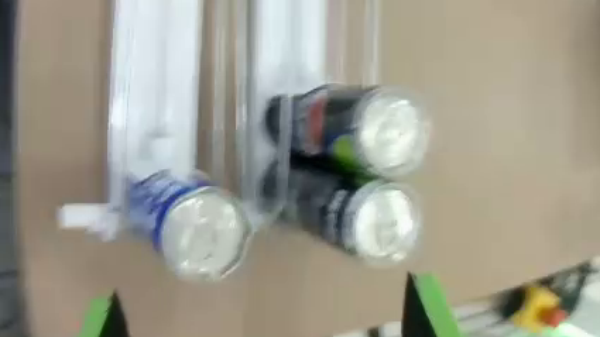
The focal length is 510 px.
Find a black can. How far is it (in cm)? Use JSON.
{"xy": [370, 130], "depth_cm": 29.9}
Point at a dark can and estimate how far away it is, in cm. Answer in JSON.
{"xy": [370, 217], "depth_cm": 30.6}
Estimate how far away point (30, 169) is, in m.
0.36
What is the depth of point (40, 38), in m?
0.35
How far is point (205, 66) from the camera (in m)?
0.41
